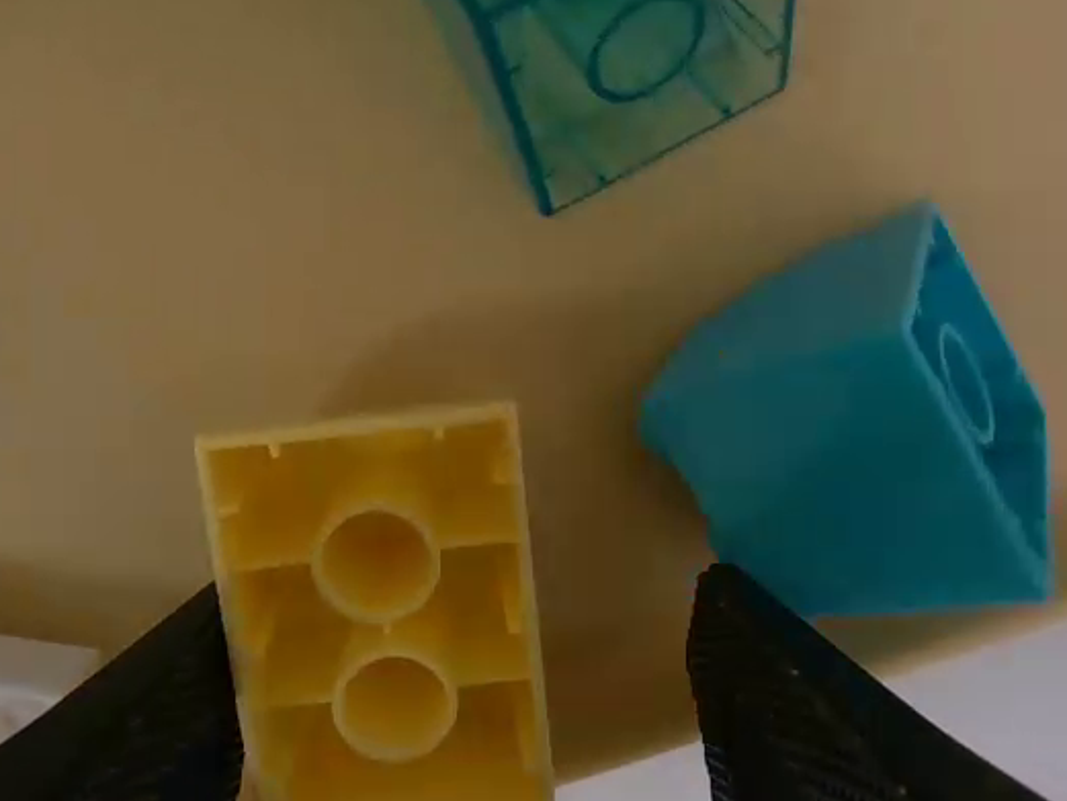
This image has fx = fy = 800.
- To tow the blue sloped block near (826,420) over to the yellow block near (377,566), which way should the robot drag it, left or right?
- Left
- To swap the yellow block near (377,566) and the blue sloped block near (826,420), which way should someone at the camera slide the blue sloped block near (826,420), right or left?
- Left
